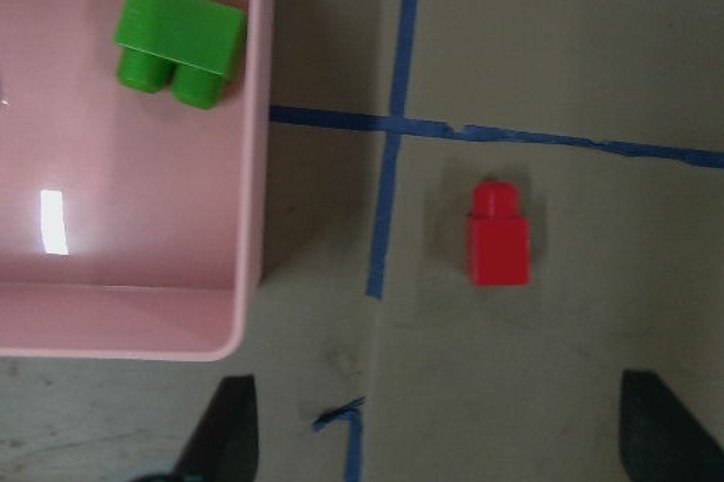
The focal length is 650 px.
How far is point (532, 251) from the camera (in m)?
0.39
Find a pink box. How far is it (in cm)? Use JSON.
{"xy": [98, 203], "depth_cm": 38.2}
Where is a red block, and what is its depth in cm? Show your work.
Position in the image: (498, 229)
Opposite edges: (499, 182), (499, 285)
Apparent size = 285 - 182 = 103 px
Physical size ~ 5.8 cm
Depth = focal length * physical size / apparent size = 650 * 5.8 / 103 = 36.6 cm
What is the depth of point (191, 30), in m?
0.35
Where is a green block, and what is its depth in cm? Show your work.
Position in the image: (183, 38)
Opposite edges: (117, 28), (238, 64)
Apparent size = sqrt((238 - 117)**2 + (64 - 28)**2) = 126 px
Physical size ~ 6.6 cm
Depth = focal length * physical size / apparent size = 650 * 6.6 / 126 = 34.0 cm
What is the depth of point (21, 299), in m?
0.35
